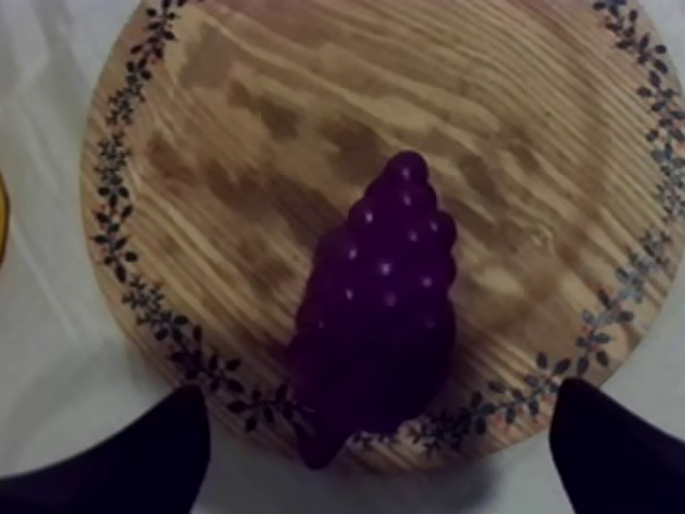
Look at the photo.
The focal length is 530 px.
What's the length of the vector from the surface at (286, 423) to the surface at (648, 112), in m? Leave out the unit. 0.251
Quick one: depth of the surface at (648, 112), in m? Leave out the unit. 0.235
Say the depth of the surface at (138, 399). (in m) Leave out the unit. 0.284
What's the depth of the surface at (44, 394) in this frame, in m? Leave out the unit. 0.295
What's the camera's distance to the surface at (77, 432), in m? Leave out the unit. 0.290
